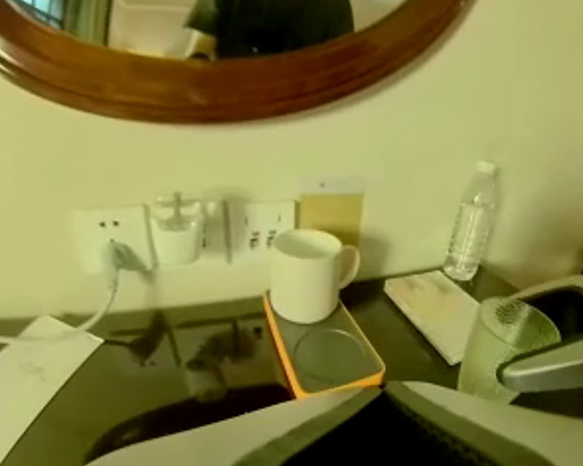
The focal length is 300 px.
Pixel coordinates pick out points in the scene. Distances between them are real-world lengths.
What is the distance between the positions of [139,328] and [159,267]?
8.2 centimetres

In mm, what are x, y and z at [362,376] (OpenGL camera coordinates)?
(67, -147, -281)

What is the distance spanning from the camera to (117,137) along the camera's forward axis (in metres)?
0.334

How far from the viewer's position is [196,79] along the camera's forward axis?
30.9cm

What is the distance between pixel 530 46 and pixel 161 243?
0.706 m

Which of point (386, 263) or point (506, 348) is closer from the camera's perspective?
point (506, 348)

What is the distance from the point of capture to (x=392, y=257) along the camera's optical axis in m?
0.498

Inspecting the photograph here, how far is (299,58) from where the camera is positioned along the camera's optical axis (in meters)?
0.326

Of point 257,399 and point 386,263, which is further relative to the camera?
point 386,263

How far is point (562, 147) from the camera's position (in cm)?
52.6

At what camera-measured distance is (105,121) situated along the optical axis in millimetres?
324

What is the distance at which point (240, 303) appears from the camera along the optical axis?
17.21 inches

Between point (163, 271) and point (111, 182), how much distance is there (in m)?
0.129

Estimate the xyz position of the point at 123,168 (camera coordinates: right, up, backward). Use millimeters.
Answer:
(-200, 74, -348)

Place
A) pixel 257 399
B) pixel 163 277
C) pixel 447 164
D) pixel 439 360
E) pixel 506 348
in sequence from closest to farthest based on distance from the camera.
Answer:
pixel 506 348 → pixel 257 399 → pixel 439 360 → pixel 163 277 → pixel 447 164

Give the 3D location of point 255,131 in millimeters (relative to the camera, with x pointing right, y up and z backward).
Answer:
(-47, 125, -370)

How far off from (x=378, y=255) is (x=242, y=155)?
272 mm

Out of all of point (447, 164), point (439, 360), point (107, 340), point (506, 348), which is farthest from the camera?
point (447, 164)

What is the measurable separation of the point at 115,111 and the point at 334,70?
0.815ft

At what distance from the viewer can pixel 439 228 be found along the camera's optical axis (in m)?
0.503

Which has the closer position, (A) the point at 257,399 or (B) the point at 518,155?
(A) the point at 257,399

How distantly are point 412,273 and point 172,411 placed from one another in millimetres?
435

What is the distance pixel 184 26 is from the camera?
11.63 inches
